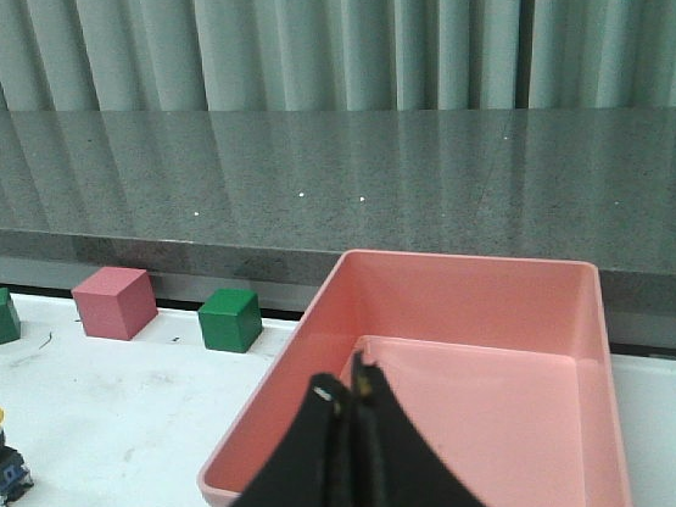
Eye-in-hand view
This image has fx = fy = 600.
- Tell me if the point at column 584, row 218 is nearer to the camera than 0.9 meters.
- yes
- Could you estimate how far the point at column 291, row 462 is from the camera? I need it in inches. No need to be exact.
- 3 inches
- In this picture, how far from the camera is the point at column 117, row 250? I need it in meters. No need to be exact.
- 0.73 meters
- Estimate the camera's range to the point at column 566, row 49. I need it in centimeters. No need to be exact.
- 107 centimeters
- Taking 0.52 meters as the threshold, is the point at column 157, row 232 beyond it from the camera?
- yes
